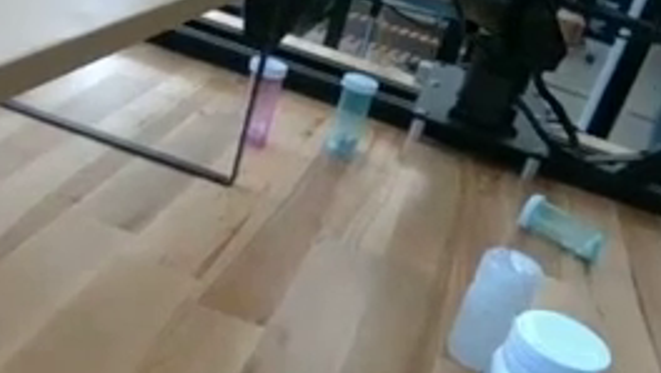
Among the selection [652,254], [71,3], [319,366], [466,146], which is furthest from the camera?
[466,146]

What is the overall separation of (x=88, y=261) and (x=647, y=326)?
0.353 meters

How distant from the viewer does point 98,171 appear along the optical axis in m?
0.513

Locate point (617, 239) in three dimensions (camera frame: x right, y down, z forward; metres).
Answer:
(0.229, 0.043, 0.646)

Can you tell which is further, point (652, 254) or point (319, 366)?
point (652, 254)

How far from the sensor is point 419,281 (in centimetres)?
49.7

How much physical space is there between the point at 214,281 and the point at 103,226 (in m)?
0.072

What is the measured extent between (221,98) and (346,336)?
321 mm

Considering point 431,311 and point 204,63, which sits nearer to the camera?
point 431,311

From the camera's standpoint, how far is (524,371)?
30.0 centimetres

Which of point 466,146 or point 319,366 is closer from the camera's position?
point 319,366

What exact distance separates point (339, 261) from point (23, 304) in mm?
188

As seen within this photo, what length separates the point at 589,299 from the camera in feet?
1.768

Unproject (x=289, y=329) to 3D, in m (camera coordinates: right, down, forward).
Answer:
(-0.021, 0.074, 0.413)

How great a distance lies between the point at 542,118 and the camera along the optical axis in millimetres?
765

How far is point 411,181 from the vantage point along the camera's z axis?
25.17 inches

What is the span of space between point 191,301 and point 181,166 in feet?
0.518

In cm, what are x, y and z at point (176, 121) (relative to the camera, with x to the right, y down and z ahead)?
(-11.6, -4.7, 62.3)

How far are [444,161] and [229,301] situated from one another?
32.6cm

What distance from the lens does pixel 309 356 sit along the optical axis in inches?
15.61

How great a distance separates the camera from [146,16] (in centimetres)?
31.4

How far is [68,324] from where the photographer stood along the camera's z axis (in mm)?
370

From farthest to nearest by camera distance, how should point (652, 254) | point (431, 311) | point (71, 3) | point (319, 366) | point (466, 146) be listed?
point (466, 146)
point (652, 254)
point (431, 311)
point (319, 366)
point (71, 3)
